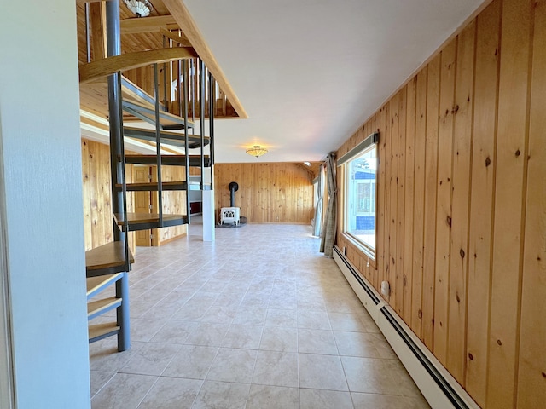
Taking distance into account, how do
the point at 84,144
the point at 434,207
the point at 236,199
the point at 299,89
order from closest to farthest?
the point at 434,207 < the point at 299,89 < the point at 84,144 < the point at 236,199

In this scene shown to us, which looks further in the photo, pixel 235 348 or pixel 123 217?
pixel 235 348

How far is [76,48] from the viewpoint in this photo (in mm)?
598

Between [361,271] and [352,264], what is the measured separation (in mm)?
405

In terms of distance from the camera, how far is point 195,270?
4.07 m

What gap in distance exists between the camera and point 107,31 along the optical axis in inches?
78.5

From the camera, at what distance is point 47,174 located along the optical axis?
0.53 meters

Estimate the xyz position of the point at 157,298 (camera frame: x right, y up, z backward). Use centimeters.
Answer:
(-138, -113, -296)

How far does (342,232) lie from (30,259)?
445cm

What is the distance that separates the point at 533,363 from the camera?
0.87 metres

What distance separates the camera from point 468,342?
1.18 meters

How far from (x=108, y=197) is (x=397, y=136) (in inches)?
180

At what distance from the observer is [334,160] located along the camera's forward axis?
494 centimetres

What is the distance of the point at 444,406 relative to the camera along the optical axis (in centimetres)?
130

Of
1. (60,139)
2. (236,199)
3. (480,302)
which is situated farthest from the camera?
(236,199)

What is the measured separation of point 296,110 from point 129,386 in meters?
2.56

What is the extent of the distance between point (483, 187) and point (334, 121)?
197cm

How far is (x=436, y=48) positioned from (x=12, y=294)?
1.96 m

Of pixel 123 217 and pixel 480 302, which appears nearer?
pixel 480 302

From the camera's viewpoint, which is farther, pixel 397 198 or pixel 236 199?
pixel 236 199

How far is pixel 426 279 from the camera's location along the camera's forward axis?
1573 mm

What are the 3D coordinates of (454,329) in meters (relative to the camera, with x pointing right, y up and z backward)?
(0.94, -0.65, -1.29)

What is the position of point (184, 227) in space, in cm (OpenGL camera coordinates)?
(-268, -71, -751)
